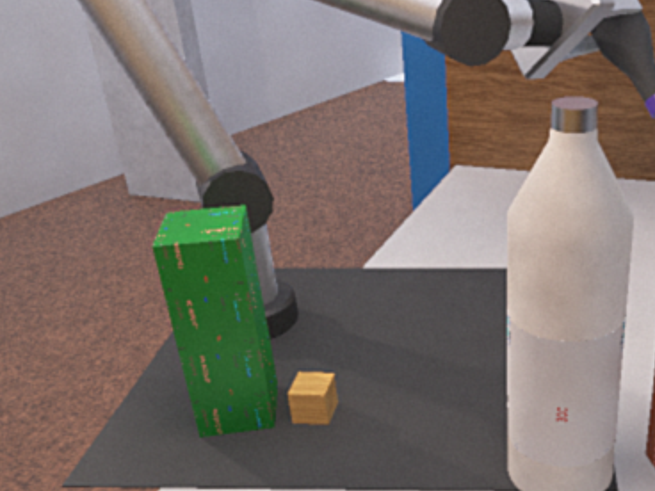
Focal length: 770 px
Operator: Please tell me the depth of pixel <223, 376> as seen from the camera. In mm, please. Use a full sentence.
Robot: The distance from the camera to pixel <223, 376> is 695 millimeters.
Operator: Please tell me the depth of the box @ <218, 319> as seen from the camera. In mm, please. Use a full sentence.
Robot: The distance from the camera to the box @ <218, 319> is 671 millimeters.
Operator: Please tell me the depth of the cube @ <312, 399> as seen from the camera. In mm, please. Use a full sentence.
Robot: The distance from the camera to the cube @ <312, 399> is 705 millimeters.
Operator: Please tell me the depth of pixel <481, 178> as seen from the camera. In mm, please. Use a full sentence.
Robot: The distance from the camera to pixel <481, 178> is 1238 millimeters.
